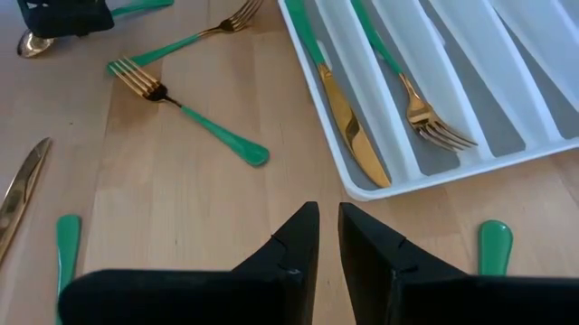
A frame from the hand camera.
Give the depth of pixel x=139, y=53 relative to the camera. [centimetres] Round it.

30

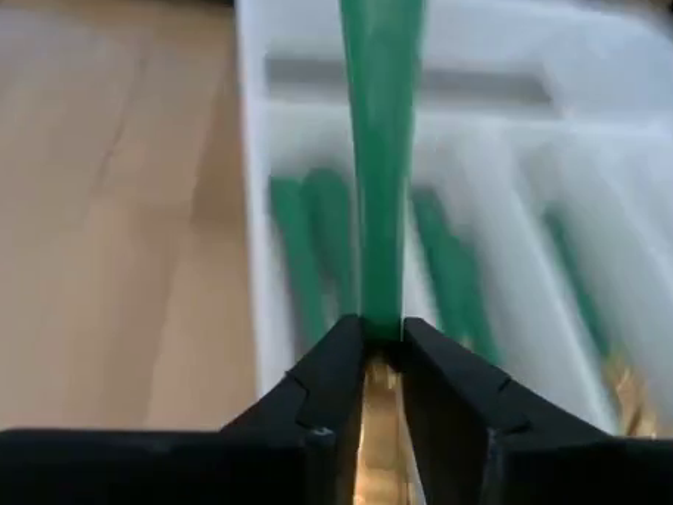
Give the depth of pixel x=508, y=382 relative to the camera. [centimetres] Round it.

7

